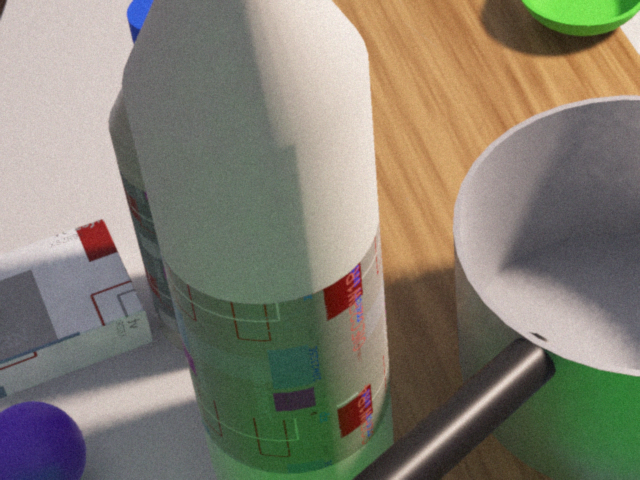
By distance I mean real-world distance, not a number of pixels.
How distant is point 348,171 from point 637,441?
0.195 meters

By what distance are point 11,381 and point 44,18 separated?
30.6 centimetres

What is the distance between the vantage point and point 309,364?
547 mm

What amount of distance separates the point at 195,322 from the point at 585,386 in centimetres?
16.4

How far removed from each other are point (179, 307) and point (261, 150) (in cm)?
11.3

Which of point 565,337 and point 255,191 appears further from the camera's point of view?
point 565,337

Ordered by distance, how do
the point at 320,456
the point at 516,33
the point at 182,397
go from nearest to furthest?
the point at 320,456, the point at 182,397, the point at 516,33

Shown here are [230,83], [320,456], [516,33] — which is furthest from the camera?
[516,33]

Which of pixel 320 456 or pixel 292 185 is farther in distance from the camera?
pixel 320 456

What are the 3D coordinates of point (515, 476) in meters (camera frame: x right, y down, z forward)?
(0.090, 0.109, 0.637)

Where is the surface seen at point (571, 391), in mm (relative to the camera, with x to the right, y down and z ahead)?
(105, 63, 578)

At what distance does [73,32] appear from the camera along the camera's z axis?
2.918 feet

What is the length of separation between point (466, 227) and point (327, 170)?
18.2 centimetres

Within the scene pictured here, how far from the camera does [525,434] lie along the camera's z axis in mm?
624

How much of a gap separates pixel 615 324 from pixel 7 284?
1.015ft

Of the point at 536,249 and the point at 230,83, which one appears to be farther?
the point at 536,249

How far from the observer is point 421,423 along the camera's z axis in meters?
0.534

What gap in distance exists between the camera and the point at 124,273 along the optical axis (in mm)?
708

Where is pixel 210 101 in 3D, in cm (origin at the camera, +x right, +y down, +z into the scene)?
(-3.6, -4.6, 45.5)

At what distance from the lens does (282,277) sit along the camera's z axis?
507mm

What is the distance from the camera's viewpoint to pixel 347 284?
52.7cm

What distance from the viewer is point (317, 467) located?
1.966ft

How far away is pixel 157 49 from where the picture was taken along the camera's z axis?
0.461 meters
